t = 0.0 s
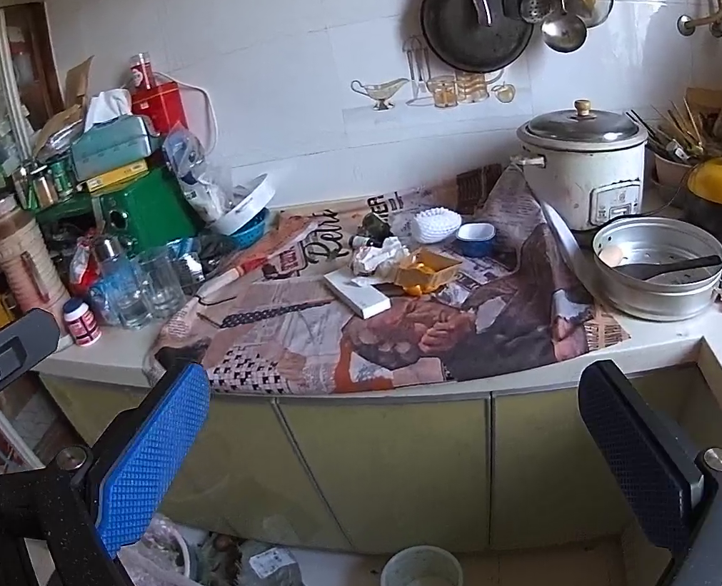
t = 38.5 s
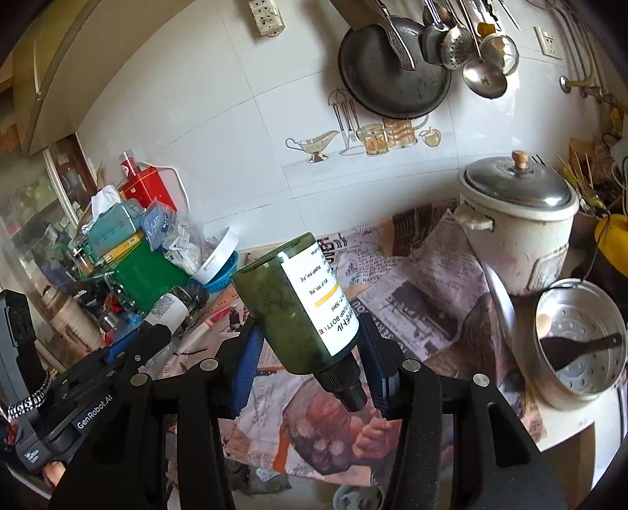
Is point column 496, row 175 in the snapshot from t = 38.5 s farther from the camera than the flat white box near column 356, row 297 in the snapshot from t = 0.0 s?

no

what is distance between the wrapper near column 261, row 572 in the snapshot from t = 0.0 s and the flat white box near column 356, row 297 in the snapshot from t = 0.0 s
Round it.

about 84 cm

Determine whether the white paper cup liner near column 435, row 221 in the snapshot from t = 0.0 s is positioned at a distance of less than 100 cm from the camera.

yes

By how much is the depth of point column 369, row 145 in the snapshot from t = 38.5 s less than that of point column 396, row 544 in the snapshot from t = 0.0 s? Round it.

44 cm

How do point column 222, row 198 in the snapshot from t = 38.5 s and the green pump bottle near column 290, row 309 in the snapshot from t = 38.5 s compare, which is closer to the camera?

the green pump bottle near column 290, row 309 in the snapshot from t = 38.5 s

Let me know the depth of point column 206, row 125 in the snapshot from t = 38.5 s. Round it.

about 53 cm

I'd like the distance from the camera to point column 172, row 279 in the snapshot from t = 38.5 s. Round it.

about 65 cm

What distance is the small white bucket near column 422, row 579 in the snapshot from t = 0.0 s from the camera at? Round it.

about 92 cm

